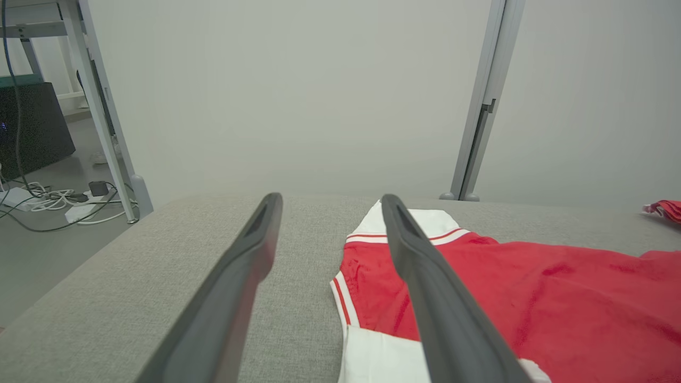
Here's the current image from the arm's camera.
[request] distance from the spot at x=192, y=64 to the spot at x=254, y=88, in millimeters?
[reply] Around 174 millimeters.
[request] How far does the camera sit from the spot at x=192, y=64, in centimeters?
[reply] I'd say 68.1 centimeters.
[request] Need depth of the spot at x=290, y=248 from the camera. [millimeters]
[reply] The spot at x=290, y=248 sits about 327 millimeters away.
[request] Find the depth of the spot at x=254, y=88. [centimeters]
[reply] 69.2 centimeters or so.
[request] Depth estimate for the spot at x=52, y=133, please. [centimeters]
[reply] About 136.7 centimeters from the camera.
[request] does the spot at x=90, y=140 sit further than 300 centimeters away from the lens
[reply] nope
